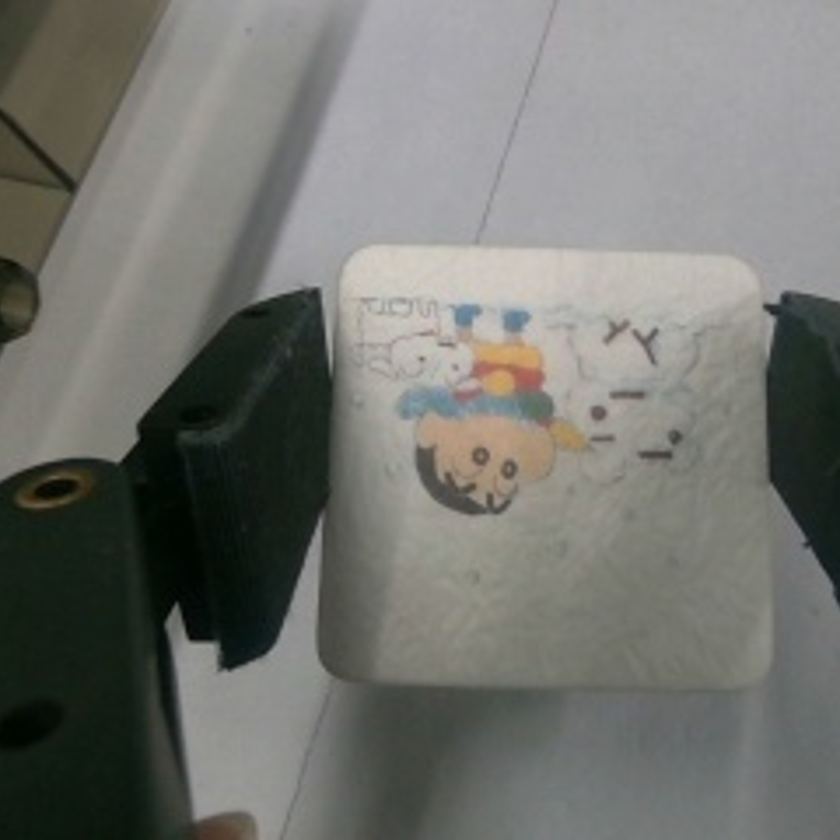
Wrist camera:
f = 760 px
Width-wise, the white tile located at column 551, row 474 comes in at 5.1 cm.
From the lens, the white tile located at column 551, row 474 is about 8.9 cm away.
